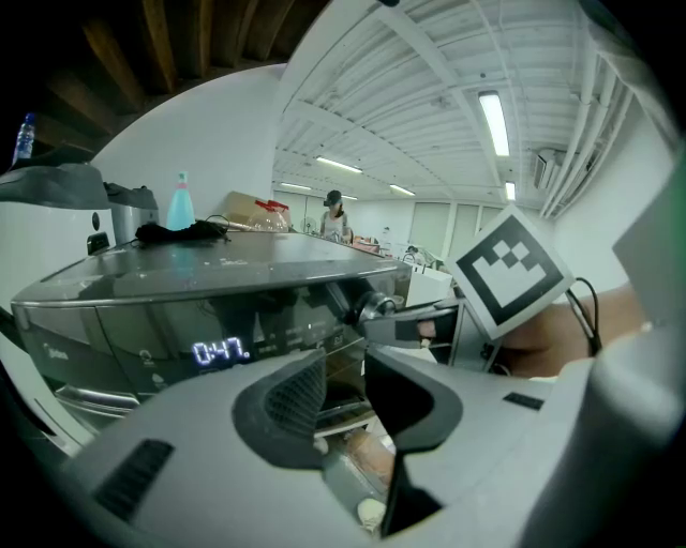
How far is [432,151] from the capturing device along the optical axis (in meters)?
2.541

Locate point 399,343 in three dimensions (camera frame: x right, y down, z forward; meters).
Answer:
(0.048, 0.065, 0.137)

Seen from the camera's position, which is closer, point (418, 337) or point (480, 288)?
point (480, 288)

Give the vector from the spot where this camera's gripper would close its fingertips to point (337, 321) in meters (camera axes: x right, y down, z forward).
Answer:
(-0.019, 0.002, 0.065)

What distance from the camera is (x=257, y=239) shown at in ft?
1.190

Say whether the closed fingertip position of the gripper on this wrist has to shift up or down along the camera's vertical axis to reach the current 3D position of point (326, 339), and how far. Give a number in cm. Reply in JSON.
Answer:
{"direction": "down", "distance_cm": 2.2}

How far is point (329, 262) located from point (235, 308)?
0.127 meters

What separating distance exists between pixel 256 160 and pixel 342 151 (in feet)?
8.867

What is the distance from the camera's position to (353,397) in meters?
0.216

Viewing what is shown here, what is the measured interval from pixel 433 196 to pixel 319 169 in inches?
154.14

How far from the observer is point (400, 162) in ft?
10.557

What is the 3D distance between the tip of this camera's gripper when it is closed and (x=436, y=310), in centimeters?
6.5

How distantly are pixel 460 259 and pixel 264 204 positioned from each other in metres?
0.891

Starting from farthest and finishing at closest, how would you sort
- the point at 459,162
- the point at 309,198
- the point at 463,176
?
1. the point at 309,198
2. the point at 463,176
3. the point at 459,162

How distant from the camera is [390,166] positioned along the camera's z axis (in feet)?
11.925

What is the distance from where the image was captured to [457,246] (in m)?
5.002

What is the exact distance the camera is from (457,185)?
3.794m

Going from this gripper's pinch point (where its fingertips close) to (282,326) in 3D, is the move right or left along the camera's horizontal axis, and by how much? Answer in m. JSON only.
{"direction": "left", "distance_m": 0.065}

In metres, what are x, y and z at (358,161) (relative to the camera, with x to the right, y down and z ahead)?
(0.296, -2.789, 3.623)

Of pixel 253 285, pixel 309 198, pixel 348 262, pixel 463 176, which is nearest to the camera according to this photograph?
pixel 253 285

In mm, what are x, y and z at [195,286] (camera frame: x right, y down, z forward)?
(-115, 11, 97)

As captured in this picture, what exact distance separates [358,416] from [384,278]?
0.238m

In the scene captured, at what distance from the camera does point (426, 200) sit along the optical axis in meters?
5.215

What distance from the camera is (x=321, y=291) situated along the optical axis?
154 mm

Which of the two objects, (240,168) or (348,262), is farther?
(240,168)

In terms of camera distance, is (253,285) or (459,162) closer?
(253,285)

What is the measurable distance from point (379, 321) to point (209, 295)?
148 mm
